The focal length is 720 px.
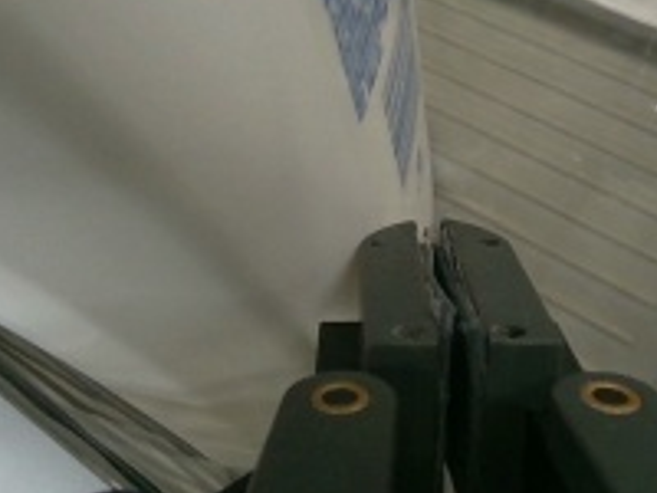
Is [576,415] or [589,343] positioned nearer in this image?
[576,415]

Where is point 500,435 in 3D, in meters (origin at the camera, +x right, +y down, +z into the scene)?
(0.019, 0.020, 0.076)

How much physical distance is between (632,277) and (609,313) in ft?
0.034

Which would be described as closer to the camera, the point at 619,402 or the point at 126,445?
the point at 619,402

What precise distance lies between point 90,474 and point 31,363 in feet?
0.104

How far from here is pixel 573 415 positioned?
0.066m

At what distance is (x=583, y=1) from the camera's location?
0.186 meters

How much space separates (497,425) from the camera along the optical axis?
0.076 metres

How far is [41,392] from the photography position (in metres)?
0.171

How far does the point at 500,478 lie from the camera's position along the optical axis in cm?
7.6

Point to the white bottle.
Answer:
[80,93]

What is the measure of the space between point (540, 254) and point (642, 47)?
0.063 meters

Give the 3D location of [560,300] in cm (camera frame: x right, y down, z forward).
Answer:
(5.2, 1.2, 15.7)

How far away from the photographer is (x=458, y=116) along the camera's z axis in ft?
0.591

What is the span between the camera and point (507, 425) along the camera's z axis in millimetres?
76

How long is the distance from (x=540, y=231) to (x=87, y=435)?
0.373 feet

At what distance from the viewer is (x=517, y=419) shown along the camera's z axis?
75 millimetres
